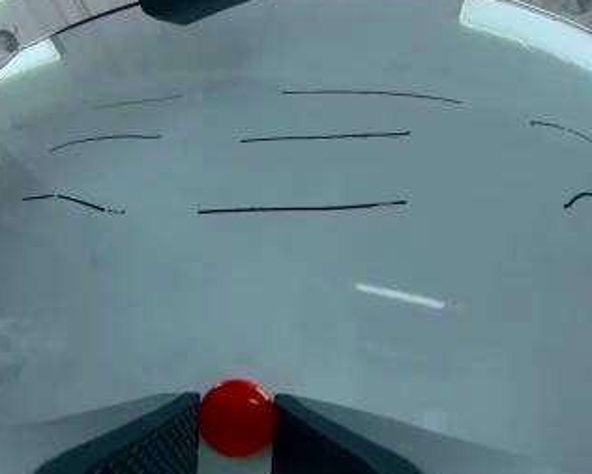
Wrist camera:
The additional distance from the camera to pixel [373, 38], beyond pixel [15, 310], is 13 cm.
Measured point to point, the whiteboard near [383, 291] and pixel [373, 38] are 24 cm apart.
Of the pair pixel [87, 139] and pixel [188, 248], the one farther out is pixel [87, 139].
